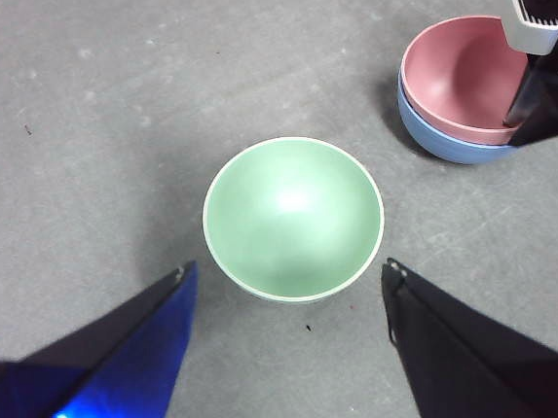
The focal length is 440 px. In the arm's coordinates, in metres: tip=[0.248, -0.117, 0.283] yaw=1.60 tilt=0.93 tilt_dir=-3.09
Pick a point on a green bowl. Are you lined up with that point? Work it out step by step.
Green bowl: pixel (293, 208)
Spot straight below the gripper: (303, 399)
Error right in the image ≈ -0.006 m
Error up in the image ≈ 0.168 m
Image right, in the arm's axes = (cos(yaw), sin(yaw)) = (cos(1.60), sin(1.60)) = (-0.029, 1.000)
Image up, in the arm's axes = (-sin(yaw), cos(yaw)) = (-1.000, -0.029)
Move = error right · image right + error up · image up = -0.006 · (-0.029, 1.000) + 0.168 · (-1.000, -0.029) = (-0.168, -0.011) m
New position = tip + move = (0.248, -0.117) + (-0.168, -0.011) = (0.080, -0.128) m
Length of the move = √((-0.168)² + (-0.011)²) = 0.168 m
Lined up (within 0.02 m)? 0.168 ≥ 0.02, so no
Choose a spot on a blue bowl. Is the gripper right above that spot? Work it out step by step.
Blue bowl: pixel (444, 146)
Spot straight below the gripper: (303, 399)
Error right in the image ≈ 0.138 m
Error up in the image ≈ 0.207 m
Image right, in the arm's axes = (cos(yaw), sin(yaw)) = (cos(1.60), sin(1.60)) = (-0.029, 1.000)
Image up, in the arm's axes = (-sin(yaw), cos(yaw)) = (-1.000, -0.029)
Move = error right · image right + error up · image up = 0.138 · (-0.029, 1.000) + 0.207 · (-1.000, -0.029) = (-0.211, 0.132) m
New position = tip + move = (0.248, -0.117) + (-0.211, 0.132) = (0.037, 0.015) m
Length of the move = √((-0.211)² + 0.132²) = 0.249 m
Lined up (within 0.02 m)? 0.249 ≥ 0.02, so no
